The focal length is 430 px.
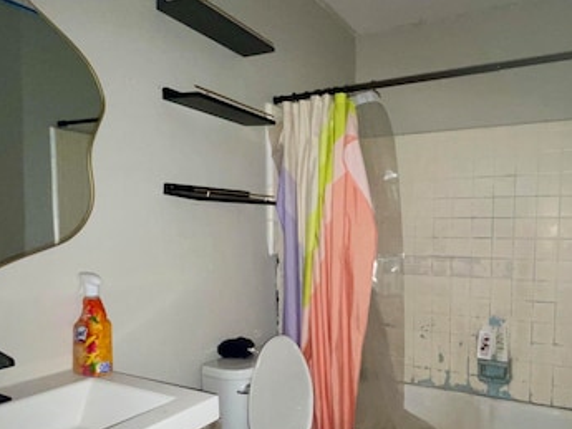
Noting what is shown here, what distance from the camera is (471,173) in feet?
7.31

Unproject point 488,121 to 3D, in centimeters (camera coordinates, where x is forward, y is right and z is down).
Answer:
(220, 109, -50)

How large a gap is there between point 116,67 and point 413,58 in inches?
64.3

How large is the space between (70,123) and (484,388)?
2.13 metres

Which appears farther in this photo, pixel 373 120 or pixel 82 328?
pixel 373 120

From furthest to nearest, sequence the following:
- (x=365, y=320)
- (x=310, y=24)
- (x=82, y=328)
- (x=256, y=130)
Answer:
(x=310, y=24)
(x=256, y=130)
(x=365, y=320)
(x=82, y=328)

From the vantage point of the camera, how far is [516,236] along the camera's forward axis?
2067 mm

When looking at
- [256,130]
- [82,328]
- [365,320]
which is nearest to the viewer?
[82,328]

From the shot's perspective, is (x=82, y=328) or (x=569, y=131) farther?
(x=569, y=131)

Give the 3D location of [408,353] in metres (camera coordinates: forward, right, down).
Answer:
(2.31, 0.70, 0.80)

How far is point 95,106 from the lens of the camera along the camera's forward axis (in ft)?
4.61

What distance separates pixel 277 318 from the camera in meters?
2.02

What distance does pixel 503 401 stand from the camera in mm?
2007

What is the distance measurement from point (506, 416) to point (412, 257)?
39.5 inches

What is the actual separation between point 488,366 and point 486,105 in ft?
4.62

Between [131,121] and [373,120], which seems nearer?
[131,121]

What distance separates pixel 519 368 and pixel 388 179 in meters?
1.27

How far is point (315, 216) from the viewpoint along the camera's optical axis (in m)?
1.75

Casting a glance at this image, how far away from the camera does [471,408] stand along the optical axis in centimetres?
207

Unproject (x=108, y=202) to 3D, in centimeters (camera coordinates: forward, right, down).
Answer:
(142, -49, -2)

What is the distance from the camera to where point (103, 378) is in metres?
1.22

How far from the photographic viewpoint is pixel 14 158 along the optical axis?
1.26 metres

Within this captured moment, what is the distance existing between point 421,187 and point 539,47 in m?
0.92
